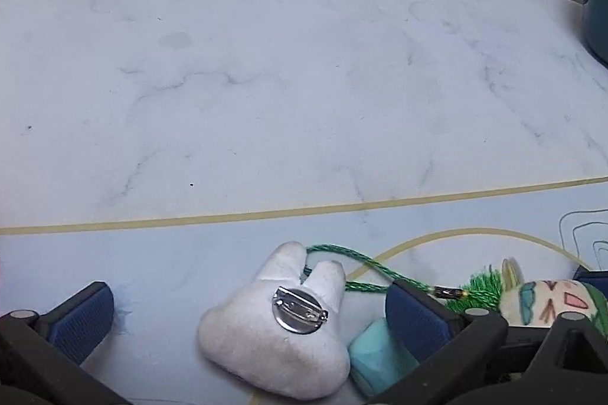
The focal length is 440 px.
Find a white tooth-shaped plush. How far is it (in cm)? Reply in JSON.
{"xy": [241, 335], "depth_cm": 14.1}
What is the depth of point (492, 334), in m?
0.085
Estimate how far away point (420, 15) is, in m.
0.322
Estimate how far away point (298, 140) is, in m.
0.226
